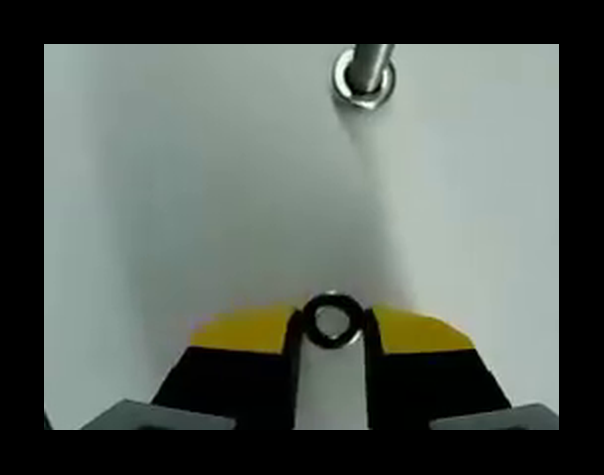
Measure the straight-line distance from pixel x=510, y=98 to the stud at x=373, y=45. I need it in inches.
3
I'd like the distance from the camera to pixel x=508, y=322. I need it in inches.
5
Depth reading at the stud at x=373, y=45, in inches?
4
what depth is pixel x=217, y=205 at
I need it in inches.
5
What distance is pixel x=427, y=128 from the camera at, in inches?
5
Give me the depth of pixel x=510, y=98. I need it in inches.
5
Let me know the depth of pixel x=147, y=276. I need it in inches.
5
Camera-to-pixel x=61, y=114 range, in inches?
5
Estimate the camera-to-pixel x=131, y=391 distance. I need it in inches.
5
